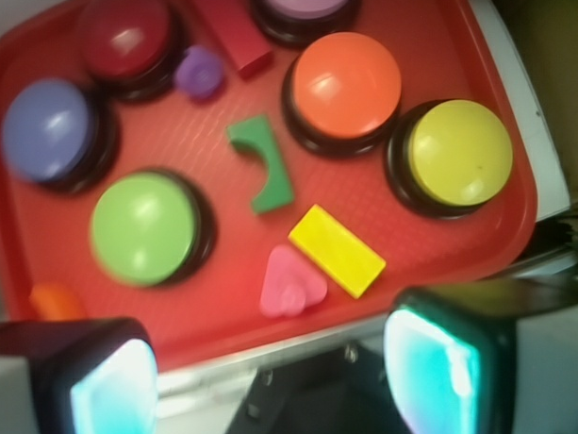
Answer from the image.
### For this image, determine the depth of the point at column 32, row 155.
8.3 in.

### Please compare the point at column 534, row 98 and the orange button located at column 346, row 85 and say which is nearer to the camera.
The orange button located at column 346, row 85.

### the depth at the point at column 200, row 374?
9.1 in.

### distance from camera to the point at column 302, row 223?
8.9 in.

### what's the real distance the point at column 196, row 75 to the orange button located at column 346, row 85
4.2 in.

